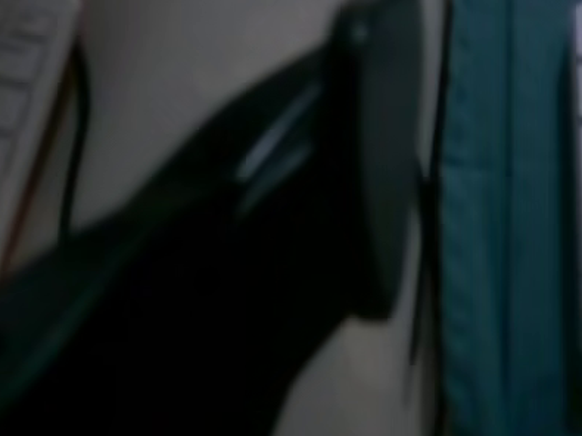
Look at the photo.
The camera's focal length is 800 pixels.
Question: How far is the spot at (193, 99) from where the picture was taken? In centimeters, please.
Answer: Roughly 33.5 centimeters

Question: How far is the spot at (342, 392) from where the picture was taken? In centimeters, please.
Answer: Roughly 29.9 centimeters

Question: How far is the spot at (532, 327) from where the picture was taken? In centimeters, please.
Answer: Roughly 27.4 centimeters

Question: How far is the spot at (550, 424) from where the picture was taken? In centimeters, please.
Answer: Roughly 26.9 centimeters

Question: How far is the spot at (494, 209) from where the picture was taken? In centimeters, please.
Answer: Roughly 28.1 centimeters

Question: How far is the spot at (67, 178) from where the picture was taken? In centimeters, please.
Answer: Roughly 34.7 centimeters

